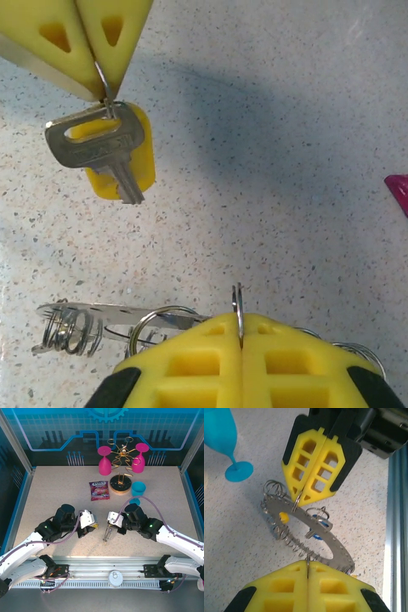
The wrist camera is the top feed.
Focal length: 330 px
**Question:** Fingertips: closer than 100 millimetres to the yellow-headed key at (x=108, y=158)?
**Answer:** yes

